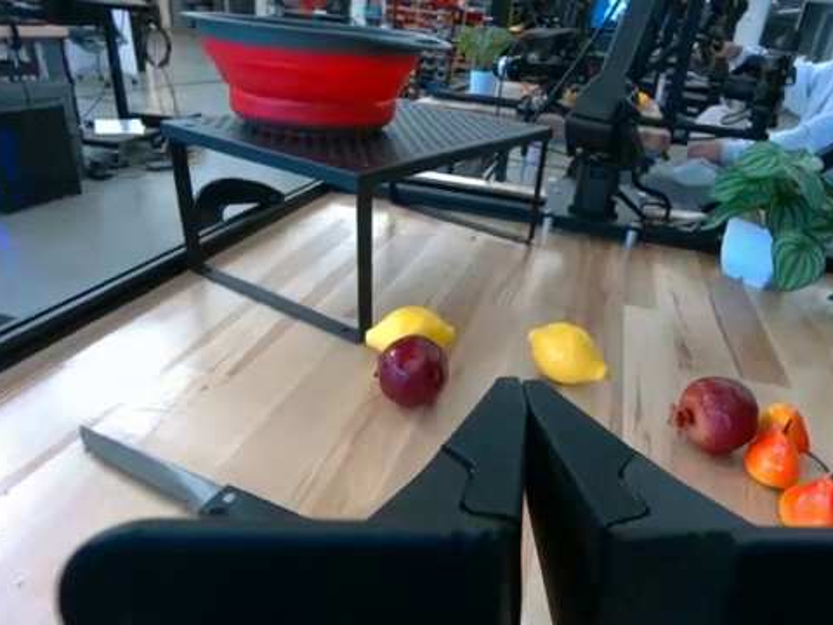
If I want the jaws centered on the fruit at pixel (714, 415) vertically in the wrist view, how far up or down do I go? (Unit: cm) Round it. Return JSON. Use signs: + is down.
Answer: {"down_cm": 12}
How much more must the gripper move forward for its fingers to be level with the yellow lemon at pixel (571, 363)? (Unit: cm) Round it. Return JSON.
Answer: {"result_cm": 28}
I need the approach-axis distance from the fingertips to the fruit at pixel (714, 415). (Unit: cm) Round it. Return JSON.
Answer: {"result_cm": 22}
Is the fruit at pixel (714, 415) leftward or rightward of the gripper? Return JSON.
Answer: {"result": "right"}
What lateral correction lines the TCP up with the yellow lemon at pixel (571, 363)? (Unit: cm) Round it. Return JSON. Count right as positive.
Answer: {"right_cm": 6}
